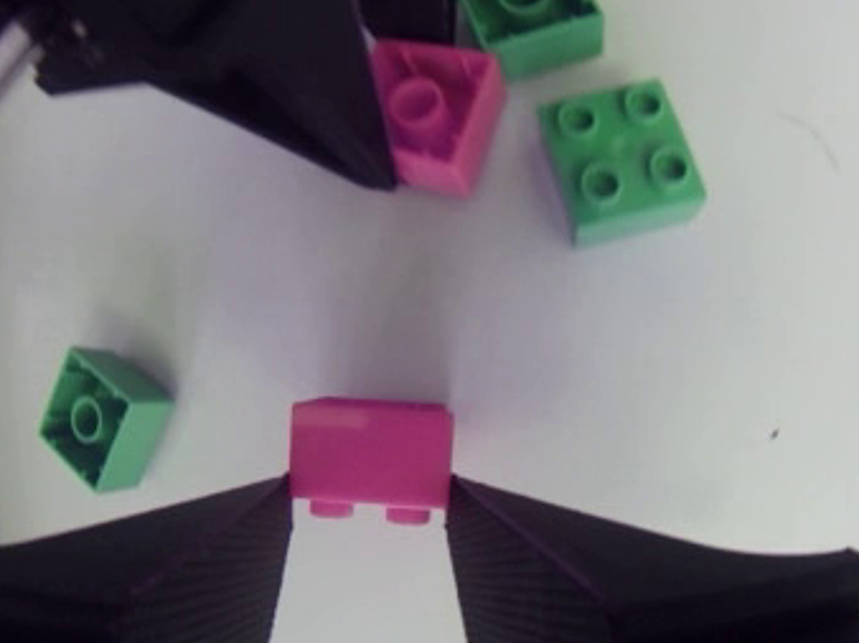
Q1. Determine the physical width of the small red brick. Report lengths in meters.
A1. roughly 0.020 m

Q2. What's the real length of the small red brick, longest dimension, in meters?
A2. roughly 0.030 m

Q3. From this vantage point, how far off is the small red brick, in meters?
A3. roughly 0.107 m

